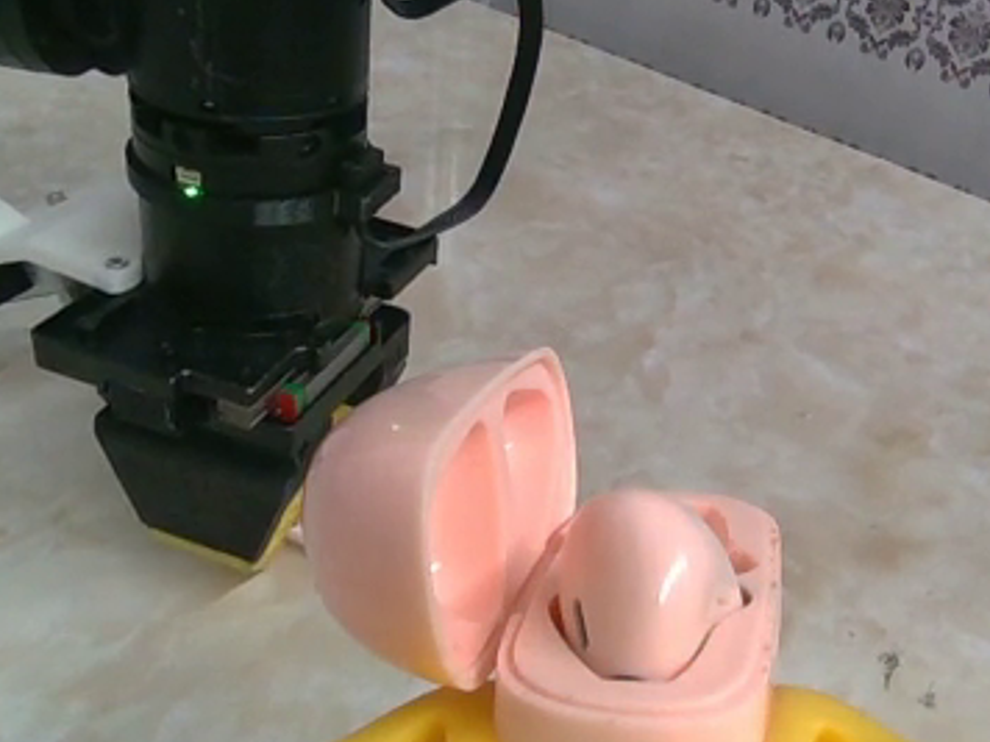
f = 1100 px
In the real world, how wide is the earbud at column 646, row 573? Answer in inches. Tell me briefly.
roughly 0.5 in
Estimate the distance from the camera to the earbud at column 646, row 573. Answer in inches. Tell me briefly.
Close to 3.1 in.
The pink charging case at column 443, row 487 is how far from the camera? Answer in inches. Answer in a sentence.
That's 3.1 in.
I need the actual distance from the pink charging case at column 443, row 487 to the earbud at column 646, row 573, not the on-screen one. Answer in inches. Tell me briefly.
~0.6 in
